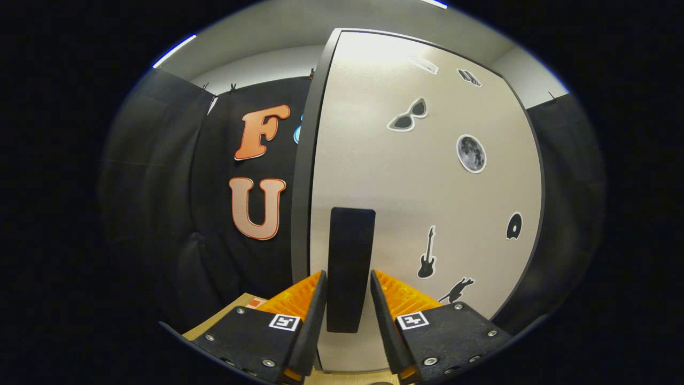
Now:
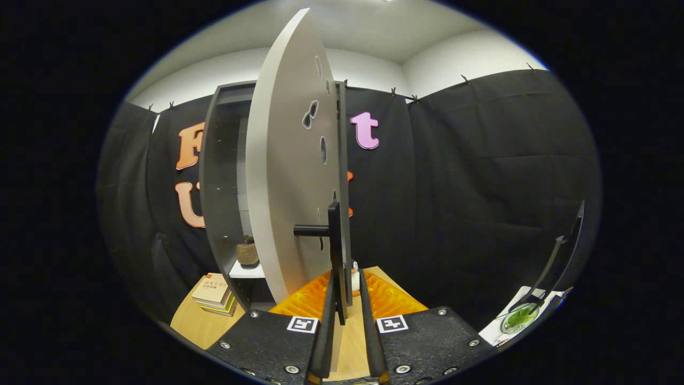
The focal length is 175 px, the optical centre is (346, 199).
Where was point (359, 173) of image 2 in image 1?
hidden
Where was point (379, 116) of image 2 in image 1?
hidden
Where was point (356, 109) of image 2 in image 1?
hidden
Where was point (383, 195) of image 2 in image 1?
hidden
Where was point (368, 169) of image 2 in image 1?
hidden
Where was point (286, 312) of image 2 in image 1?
on the gripper
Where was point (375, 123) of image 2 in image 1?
hidden
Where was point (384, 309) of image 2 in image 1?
on the gripper
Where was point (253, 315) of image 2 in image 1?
on the gripper
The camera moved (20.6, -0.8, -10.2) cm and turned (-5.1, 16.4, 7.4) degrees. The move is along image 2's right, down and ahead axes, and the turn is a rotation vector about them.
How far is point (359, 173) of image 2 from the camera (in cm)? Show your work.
In image 1: hidden, so can't triangulate
Depth ~ 93.7 cm
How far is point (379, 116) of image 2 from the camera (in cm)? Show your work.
In image 1: hidden, so can't triangulate
Depth ~ 92.8 cm
